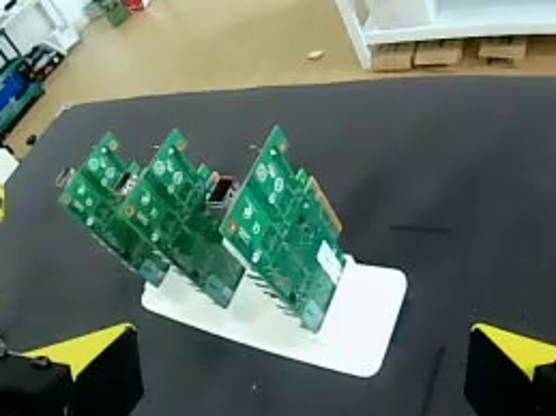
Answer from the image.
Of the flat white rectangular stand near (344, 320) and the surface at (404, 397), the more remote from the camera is the flat white rectangular stand near (344, 320).
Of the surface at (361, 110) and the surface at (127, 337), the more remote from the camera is the surface at (361, 110).
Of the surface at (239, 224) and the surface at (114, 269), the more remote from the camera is the surface at (114, 269).
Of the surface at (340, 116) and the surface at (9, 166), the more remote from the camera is the surface at (9, 166).
